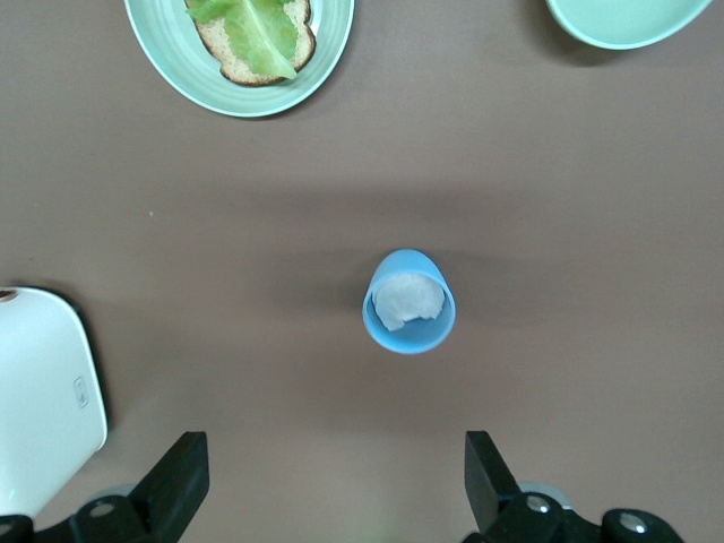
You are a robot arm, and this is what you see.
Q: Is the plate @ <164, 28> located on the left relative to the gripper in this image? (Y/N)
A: Y
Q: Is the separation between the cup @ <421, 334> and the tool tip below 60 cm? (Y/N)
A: Y
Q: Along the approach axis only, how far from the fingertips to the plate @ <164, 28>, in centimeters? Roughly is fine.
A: 25
